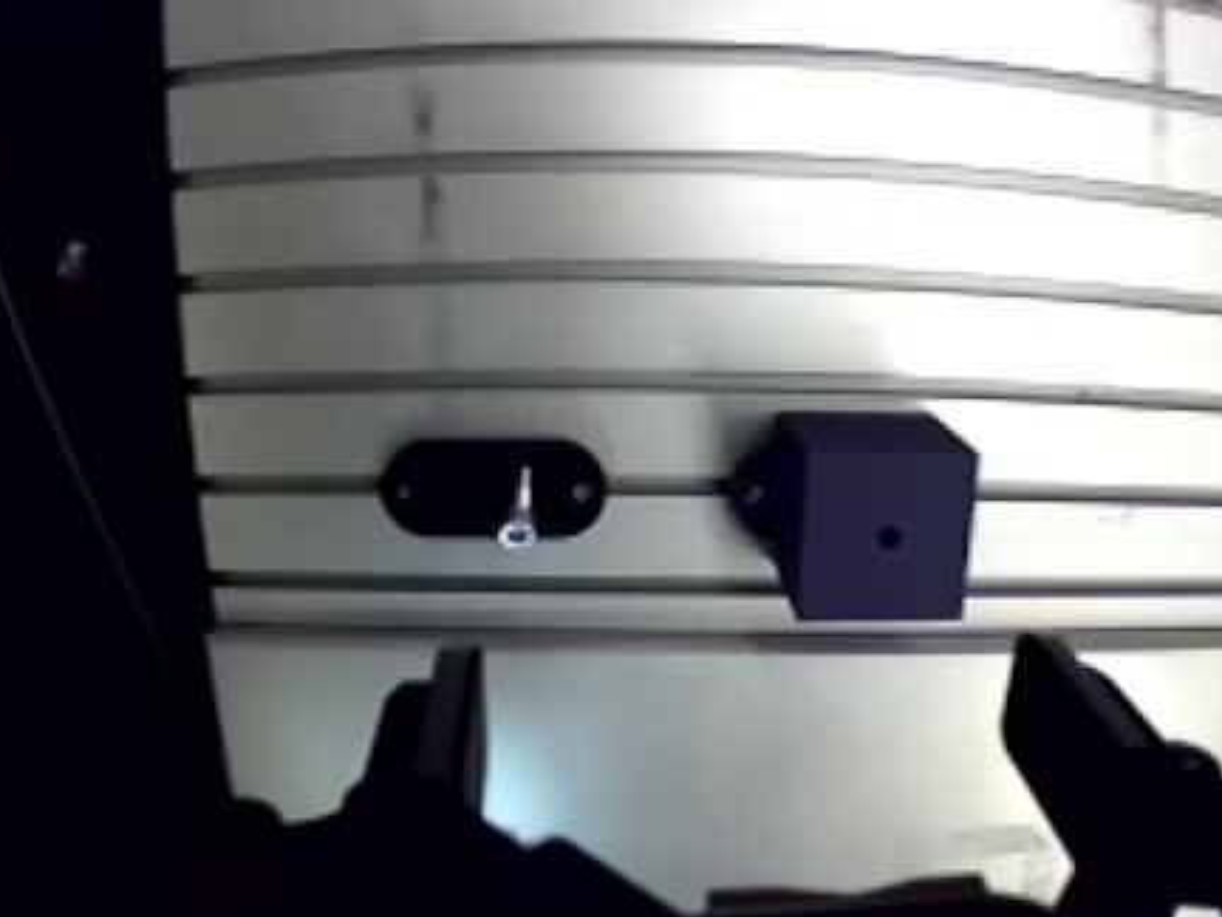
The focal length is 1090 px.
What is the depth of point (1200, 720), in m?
0.521
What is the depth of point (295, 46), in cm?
44.4
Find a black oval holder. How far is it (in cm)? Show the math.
Position in the image: (490, 488)
Edge pixels: (377, 491), (606, 491)
Size in the image = 606 - 377 = 229 px
Real size: about 10.6 cm
Distance from the camera = focal length * real size / size in the image = 1090 * 10.6 / 229 = 50.5 cm
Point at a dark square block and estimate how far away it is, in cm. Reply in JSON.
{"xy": [872, 516], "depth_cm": 43.4}
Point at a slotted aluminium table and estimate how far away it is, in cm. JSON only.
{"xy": [782, 258], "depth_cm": 46.8}
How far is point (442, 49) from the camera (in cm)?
44.7
